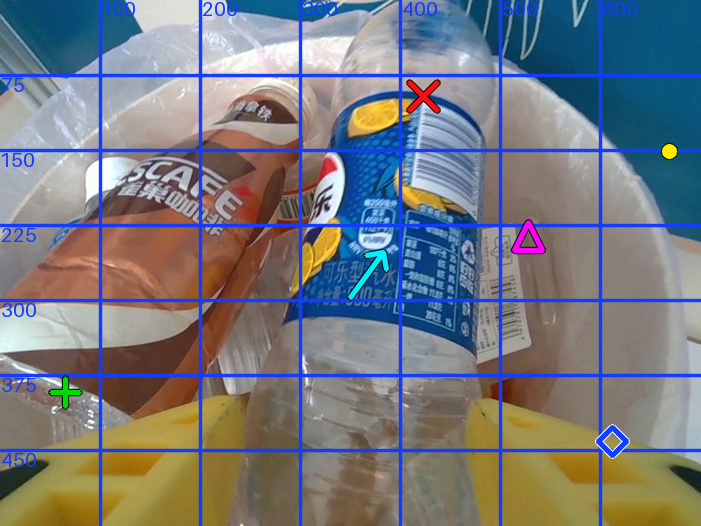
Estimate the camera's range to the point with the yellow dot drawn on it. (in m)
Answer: 0.270
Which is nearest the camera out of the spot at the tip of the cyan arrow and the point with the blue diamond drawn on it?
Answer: point with the blue diamond drawn on it
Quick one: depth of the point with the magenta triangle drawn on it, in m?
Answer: 0.218
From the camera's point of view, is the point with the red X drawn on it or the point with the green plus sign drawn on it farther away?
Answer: point with the red X drawn on it
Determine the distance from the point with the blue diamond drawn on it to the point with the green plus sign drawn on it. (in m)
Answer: 0.120
